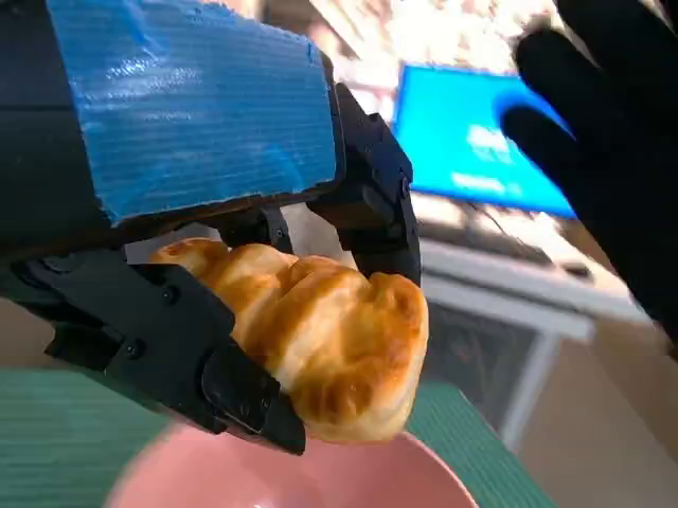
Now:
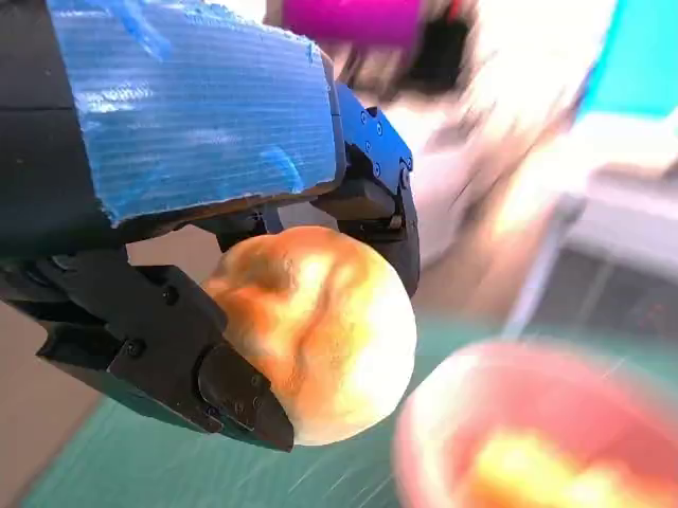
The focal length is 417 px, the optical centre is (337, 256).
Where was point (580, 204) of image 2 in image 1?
hidden
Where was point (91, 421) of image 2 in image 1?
out of view
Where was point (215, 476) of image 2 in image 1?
out of view
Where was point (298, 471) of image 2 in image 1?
out of view
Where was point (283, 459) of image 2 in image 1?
out of view
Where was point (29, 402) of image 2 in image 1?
out of view
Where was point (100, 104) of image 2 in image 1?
on the gripper
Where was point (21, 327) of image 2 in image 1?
out of view
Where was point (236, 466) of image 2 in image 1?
out of view
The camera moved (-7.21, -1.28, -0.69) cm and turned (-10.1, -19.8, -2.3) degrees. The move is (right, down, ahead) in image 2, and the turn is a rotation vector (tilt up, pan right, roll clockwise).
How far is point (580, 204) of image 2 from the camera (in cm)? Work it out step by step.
Same point in image 1: hidden, so can't triangulate
Depth ≈ 90.8 cm
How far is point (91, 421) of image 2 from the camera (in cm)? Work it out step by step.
Same point in image 1: out of view, so can't triangulate
Depth ≈ 31.0 cm
